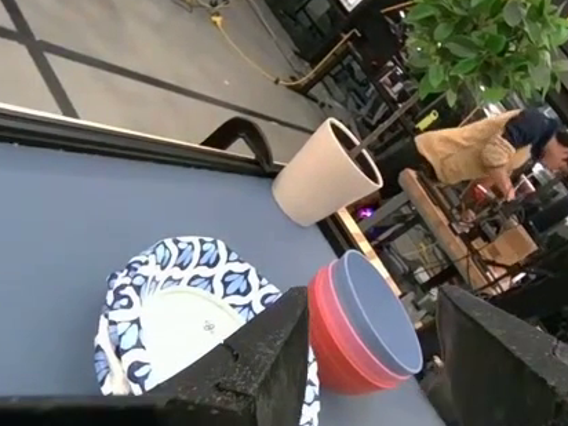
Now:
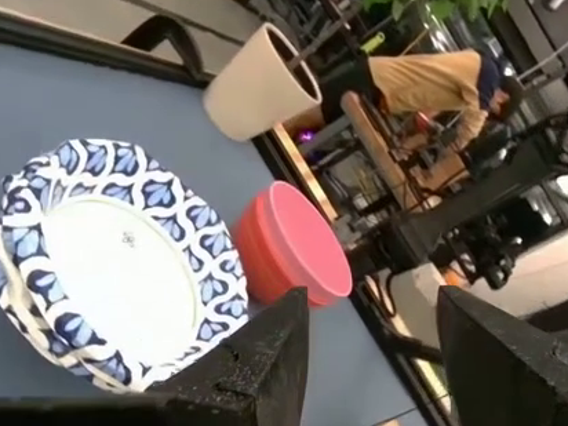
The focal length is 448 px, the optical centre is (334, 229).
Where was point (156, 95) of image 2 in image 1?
[232, 189]
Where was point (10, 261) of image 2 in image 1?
[113, 352]
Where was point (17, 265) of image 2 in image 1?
[119, 356]
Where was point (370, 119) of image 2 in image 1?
[428, 193]
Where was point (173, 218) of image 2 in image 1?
[248, 305]
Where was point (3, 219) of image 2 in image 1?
[109, 314]
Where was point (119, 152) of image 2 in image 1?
[204, 247]
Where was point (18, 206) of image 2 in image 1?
[122, 302]
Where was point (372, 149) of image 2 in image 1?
[432, 222]
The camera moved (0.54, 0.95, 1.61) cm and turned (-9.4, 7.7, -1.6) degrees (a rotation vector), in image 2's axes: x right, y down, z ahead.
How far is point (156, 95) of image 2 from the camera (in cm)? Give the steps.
Same point in image 1: (232, 189)
Lens distortion: small
Without the rotation = (232, 189) rotated by (9.4, -7.7, 1.6) degrees = (164, 106)
Disparity in y = 106 - 95 = 11 px
Pixels from centre = 106 - 229 = -123 px
Depth = (focal length × move down - pixels from centre × move ahead) / disparity = (448 × 0.95 - (-123) × 1.61) / 11 = (425.6 - (-198.03)) / 11 = 623.63 / 11 = 56.7 cm
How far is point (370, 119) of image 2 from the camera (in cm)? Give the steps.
Same point in image 1: (428, 193)
Lens distortion: small
Without the rotation = (428, 193) rotated by (9.4, -7.7, 1.6) degrees = (370, 121)
Disparity in y = 121 - 119 = 2 px, too small to triangulate
Depth ≈ 197.8 cm
